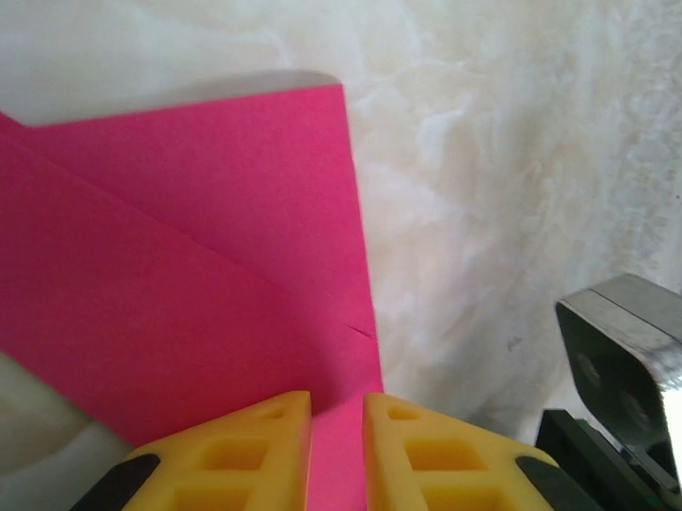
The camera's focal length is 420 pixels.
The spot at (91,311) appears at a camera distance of 6.1 centimeters.
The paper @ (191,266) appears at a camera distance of 7.0 centimeters.
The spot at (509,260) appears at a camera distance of 15.9 centimeters.
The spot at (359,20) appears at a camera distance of 8.8 centimeters.
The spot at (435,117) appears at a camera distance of 11.2 centimeters.
